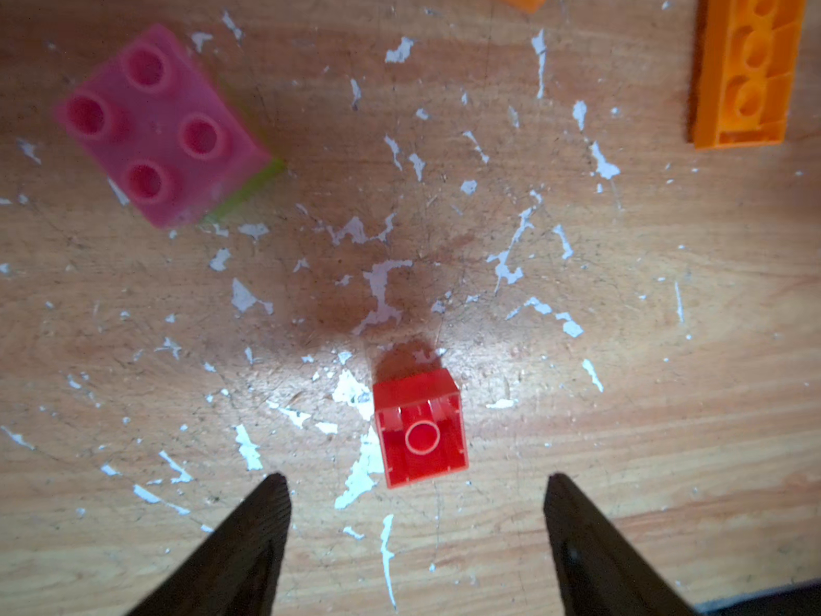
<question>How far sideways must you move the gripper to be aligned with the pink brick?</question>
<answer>left by 6.2cm</answer>
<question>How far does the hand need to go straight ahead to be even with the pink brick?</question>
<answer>2.8cm</answer>
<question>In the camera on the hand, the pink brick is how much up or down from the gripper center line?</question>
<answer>up by 8.5cm</answer>
